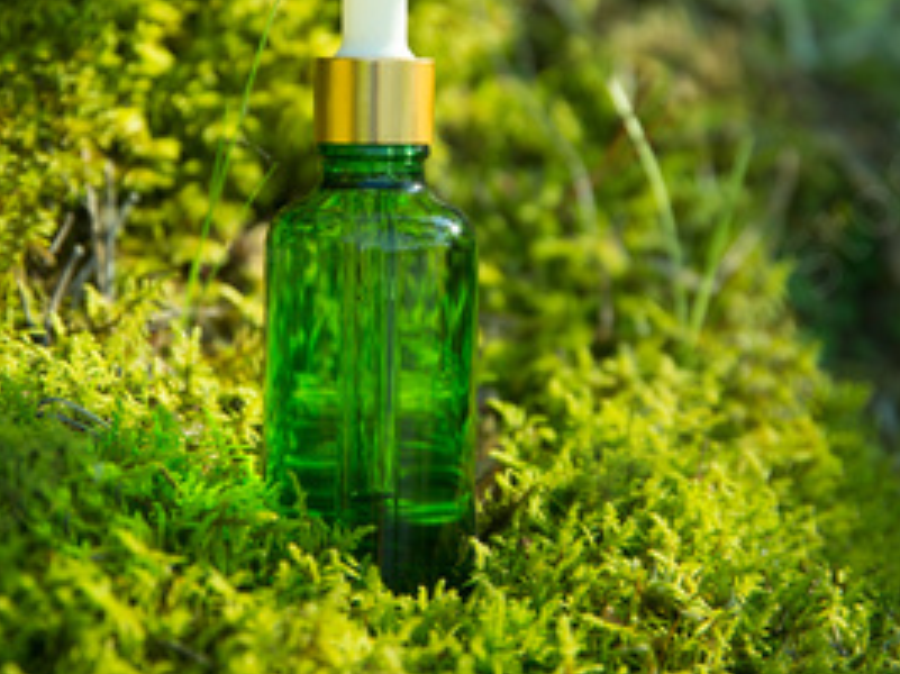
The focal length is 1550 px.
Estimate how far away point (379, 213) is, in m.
0.24
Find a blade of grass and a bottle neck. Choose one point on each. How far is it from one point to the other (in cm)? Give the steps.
Blade of grass: pixel (234, 136), depth ≈ 27.0 cm
Bottle neck: pixel (375, 163), depth ≈ 24.7 cm
Offset across the image ≈ 2.5 cm
Depth offset = 27.0 - 24.7 = 2.3 cm
Total distance = √(offset across the image² + depth offset²) = √(2.5² + 2.3²) = 3.4 cm
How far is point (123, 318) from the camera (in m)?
0.27
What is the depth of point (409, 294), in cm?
24.4
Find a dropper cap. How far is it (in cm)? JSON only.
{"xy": [375, 62], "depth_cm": 24.1}
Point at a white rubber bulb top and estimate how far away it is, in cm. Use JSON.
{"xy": [375, 5], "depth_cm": 24.4}
